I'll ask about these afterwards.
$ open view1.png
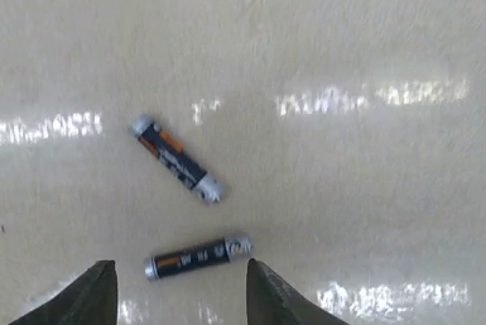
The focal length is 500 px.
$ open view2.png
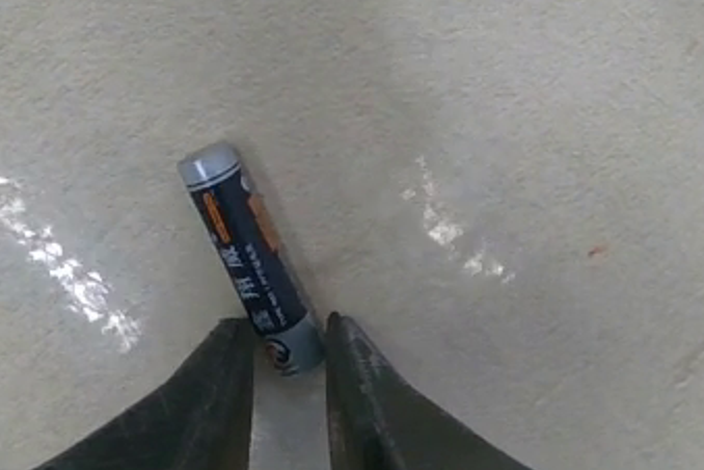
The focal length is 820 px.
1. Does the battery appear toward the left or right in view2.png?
left
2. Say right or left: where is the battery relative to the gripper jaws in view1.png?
left
